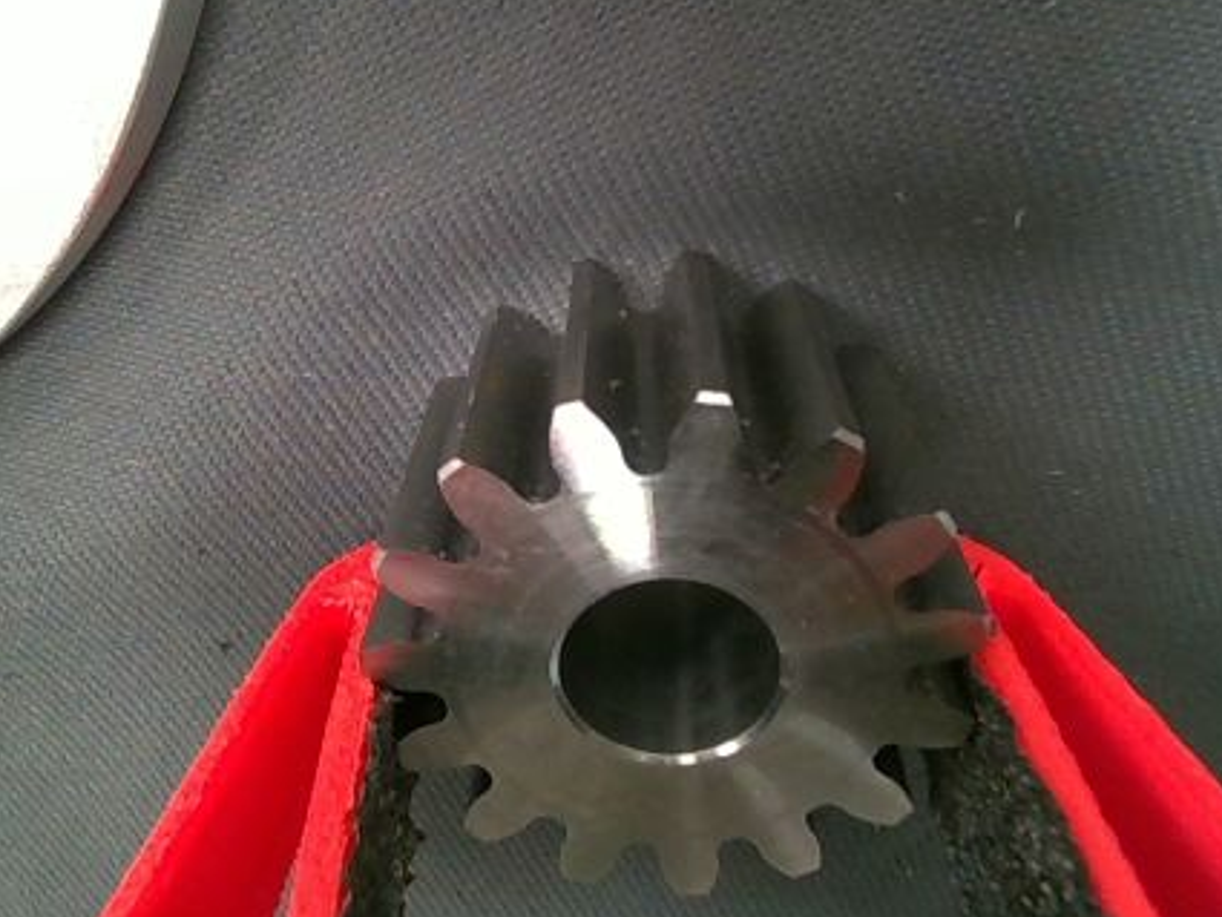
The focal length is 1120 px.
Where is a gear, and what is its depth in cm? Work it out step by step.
Position in the image: (648, 622)
Endpoints: (486, 331), (816, 870)
Span in the image = √((816 - 486)² + (870 - 331)²) = 632 px
True span ≈ 4.8 cm
Distance = focal length × true span / span in the image = 1120 × 4.8 / 632 = 8.5 cm
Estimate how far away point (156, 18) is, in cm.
7.7
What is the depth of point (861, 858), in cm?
10.6
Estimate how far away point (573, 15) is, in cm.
8.0
